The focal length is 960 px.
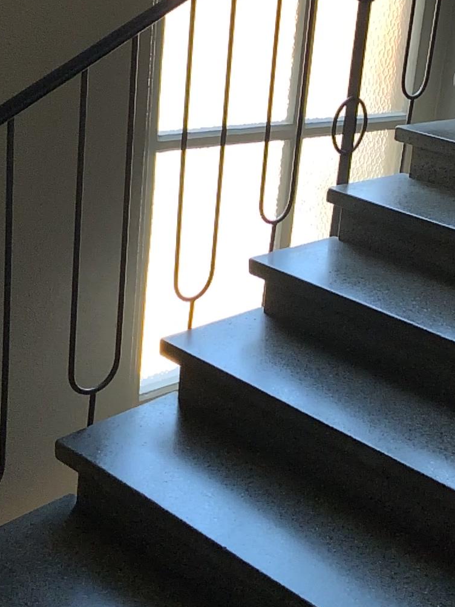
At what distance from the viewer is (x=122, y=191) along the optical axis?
257 centimetres

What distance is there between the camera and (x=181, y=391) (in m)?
2.47

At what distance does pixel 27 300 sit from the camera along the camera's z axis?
2.54 m

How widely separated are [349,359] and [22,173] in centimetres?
94

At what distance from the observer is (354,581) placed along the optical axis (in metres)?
1.90

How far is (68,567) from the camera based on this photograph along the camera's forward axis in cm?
213

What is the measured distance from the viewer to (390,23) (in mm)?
3382

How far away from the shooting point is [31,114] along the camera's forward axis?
235 centimetres

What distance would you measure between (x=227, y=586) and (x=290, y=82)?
1.31m

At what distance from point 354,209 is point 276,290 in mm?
362

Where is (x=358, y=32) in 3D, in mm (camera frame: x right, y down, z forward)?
(366, -758, 2629)

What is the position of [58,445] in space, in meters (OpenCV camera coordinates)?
(-0.40, 0.33, 2.37)

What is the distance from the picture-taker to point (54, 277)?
2.58 m

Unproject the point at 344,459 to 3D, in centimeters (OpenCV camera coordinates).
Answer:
(26, 34, 214)

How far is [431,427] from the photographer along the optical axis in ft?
7.13
